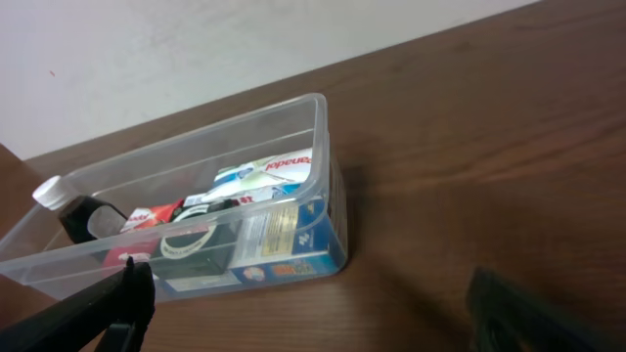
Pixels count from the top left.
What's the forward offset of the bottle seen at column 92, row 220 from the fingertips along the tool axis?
Around 0.208 m.
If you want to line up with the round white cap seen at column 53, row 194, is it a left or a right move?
Left.
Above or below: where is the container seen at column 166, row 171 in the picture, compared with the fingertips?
Above.
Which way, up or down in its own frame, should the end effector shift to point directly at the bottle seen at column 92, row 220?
Down.
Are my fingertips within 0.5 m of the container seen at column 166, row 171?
Yes.
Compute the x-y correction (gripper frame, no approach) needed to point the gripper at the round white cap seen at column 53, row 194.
Left by 0.252 m, then down by 0.074 m.
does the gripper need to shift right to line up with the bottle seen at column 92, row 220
No.
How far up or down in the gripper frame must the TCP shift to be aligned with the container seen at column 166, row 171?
Down by 0.073 m.
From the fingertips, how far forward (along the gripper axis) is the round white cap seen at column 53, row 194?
Around 0.198 m.
